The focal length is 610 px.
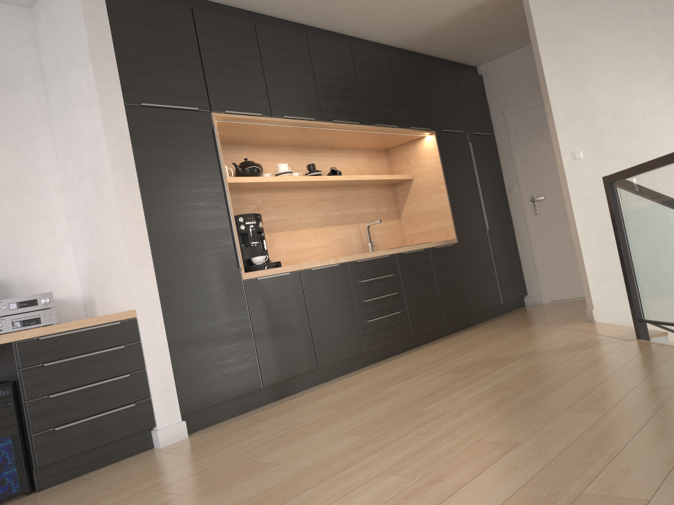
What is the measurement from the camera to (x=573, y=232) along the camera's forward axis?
473 cm

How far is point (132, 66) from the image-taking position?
354 centimetres

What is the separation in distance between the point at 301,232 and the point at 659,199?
2772 millimetres

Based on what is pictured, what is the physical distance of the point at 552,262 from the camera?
645 centimetres

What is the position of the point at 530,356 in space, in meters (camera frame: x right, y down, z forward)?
(1.20, 0.64, 3.79)

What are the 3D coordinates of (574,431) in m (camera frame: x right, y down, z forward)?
(0.86, 0.65, 2.23)

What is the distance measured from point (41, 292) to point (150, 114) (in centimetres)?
121

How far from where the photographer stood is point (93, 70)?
11.0 feet

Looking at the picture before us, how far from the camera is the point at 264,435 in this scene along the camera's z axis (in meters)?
3.09

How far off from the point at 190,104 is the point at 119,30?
0.57m

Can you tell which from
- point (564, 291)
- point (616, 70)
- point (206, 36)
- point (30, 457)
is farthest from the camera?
point (564, 291)

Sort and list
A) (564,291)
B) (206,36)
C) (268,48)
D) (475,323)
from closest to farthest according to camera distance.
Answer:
(206,36) < (268,48) < (475,323) < (564,291)

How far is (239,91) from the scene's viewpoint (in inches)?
162

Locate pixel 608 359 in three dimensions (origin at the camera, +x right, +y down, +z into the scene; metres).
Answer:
(1.46, 0.58, 3.30)

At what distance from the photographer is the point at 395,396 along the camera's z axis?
11.2 ft

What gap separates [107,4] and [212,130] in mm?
912

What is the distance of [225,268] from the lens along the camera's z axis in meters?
3.78

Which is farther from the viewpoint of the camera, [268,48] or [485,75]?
[485,75]

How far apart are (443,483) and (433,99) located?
4.56m

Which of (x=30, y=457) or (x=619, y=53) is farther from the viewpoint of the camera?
(x=619, y=53)

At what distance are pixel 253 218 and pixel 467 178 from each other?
2779 mm

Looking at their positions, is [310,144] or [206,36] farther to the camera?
[310,144]

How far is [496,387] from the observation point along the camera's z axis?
3.15 metres
